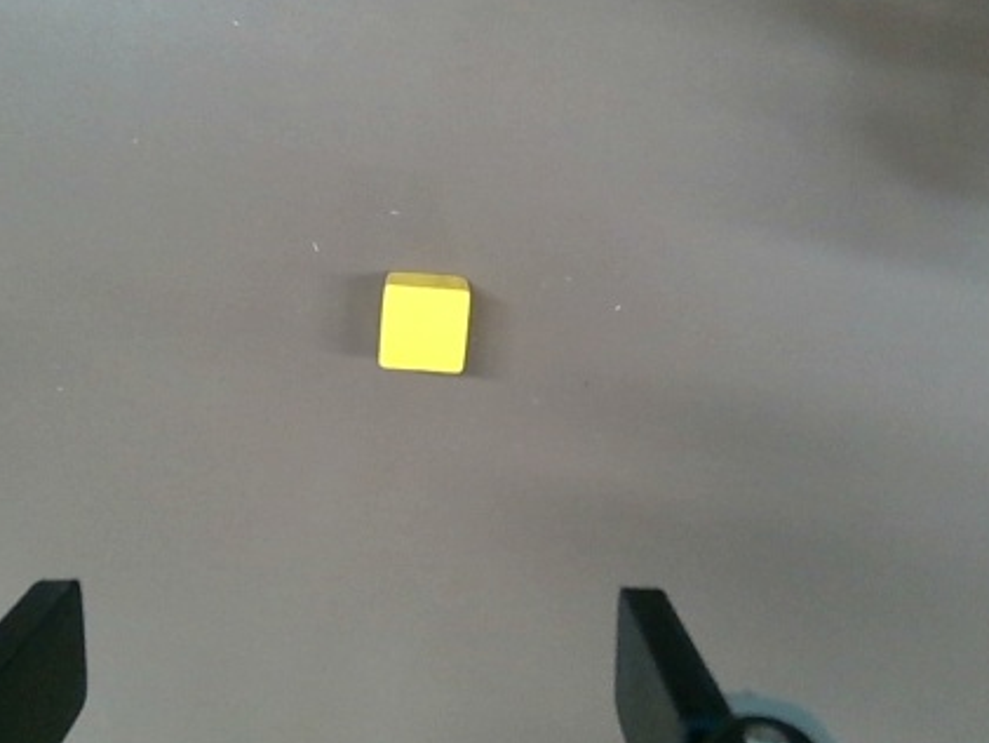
[request] State whether the block at <426, 309> appears left or right of the gripper.
[reply] right
[request] How far ahead of the fingertips is the block at <426, 309>, measured along the gripper's pointing direction? Report lengths in cm. Number only.
[reply] 36.1
